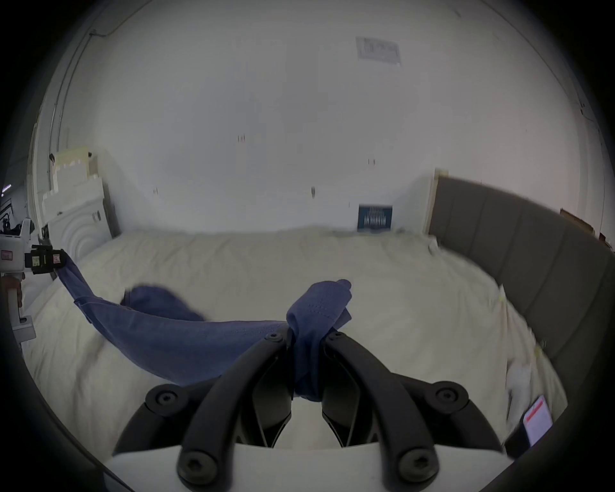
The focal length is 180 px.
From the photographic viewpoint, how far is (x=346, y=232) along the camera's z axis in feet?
2.737

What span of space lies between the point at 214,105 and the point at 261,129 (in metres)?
0.310

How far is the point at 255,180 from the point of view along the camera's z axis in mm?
822

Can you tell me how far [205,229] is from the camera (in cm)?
93.9

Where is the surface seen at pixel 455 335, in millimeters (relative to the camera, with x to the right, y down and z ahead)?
(296, 179, 256)

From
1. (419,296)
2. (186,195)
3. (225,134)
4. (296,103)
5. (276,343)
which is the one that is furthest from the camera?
(186,195)

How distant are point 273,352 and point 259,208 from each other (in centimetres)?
86.9

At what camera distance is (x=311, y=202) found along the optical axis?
0.854 meters

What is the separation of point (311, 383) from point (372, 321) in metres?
0.289

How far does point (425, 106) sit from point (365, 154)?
0.440 m

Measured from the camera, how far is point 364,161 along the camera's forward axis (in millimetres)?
756

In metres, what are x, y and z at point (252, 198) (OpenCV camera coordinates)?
(-0.274, -0.241, 0.858)

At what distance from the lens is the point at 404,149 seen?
708 mm

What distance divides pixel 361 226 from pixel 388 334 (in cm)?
65.6

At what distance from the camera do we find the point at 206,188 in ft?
2.768

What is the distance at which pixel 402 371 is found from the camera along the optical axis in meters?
0.224

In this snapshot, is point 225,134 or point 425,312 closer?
point 425,312

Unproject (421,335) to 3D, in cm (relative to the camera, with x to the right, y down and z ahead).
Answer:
(21.8, 17.1, 28.0)

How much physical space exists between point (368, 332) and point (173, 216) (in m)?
1.179

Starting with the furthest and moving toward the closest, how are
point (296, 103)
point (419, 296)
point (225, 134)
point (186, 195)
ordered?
point (186, 195) > point (225, 134) > point (296, 103) > point (419, 296)

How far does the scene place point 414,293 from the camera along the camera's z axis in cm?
38.9

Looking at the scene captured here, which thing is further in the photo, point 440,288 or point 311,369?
point 440,288

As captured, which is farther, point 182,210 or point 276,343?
point 182,210
